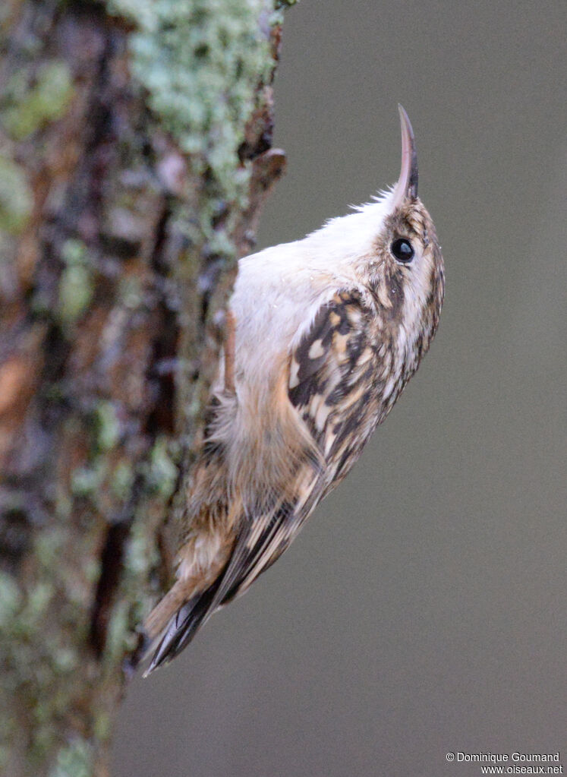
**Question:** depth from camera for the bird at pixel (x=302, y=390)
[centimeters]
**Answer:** about 21 centimeters

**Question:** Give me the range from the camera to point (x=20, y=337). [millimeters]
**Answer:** about 128 millimeters

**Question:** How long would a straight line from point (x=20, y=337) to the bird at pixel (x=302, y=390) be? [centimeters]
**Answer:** about 9 centimeters

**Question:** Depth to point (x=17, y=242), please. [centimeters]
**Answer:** about 13 centimeters

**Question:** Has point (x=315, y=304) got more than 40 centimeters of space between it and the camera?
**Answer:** no

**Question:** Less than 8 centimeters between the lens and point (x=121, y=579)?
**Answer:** no

